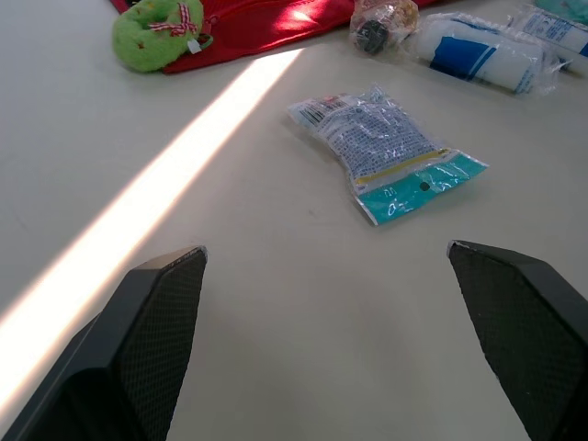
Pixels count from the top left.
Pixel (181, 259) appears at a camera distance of 3 inches.
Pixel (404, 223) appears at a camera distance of 7 inches.
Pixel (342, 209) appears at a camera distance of 7 inches.
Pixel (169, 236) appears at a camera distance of 6 inches.
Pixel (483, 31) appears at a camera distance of 10 inches.
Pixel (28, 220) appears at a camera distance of 6 inches.
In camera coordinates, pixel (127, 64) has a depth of 10 inches.
